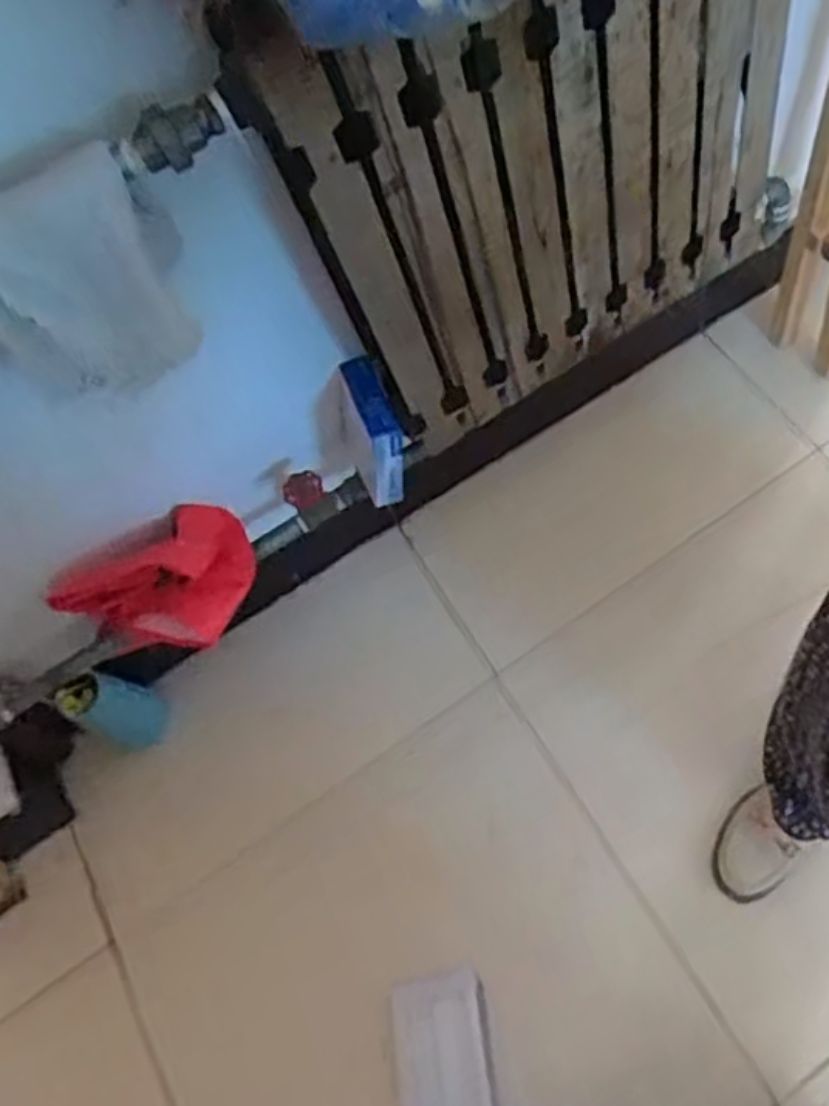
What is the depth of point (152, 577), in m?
1.044
